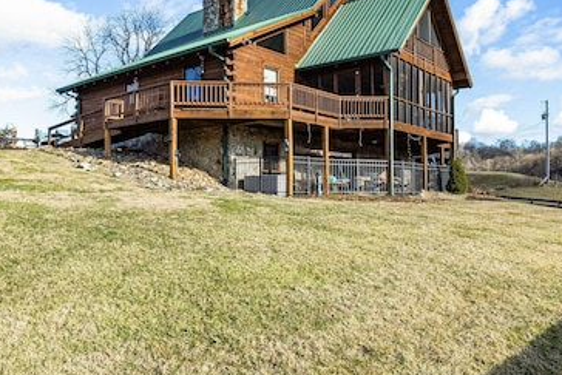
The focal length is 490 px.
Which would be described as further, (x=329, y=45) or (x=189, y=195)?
(x=329, y=45)

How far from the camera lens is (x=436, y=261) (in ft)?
24.7

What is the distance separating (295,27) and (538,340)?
18995 millimetres

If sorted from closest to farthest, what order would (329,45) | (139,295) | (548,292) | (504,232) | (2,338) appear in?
1. (2,338)
2. (139,295)
3. (548,292)
4. (504,232)
5. (329,45)

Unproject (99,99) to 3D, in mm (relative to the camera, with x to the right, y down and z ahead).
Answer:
(-9466, -4593, 24675)

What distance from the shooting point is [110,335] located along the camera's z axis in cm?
469

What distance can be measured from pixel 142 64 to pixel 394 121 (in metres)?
11.2

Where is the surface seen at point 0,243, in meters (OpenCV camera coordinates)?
(-4.13, 0.81, 6.93)

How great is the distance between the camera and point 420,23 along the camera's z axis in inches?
930

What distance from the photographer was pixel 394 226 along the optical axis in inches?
393

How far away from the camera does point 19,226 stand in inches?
307

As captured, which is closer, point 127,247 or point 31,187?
point 127,247

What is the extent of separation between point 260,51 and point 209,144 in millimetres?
4507

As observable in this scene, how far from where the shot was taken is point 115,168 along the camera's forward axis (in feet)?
53.5

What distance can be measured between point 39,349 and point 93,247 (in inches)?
107

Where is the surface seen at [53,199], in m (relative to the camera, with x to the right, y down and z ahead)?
(-4.93, 0.26, 10.22)

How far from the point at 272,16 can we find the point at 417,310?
1958 centimetres

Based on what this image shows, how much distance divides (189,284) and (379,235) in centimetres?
421

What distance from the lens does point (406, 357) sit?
4757mm

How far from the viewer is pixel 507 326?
18.2 feet

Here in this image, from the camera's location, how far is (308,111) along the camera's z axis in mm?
17880

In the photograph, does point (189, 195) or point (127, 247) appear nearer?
point (127, 247)

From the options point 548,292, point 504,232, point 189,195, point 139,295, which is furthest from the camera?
point 189,195
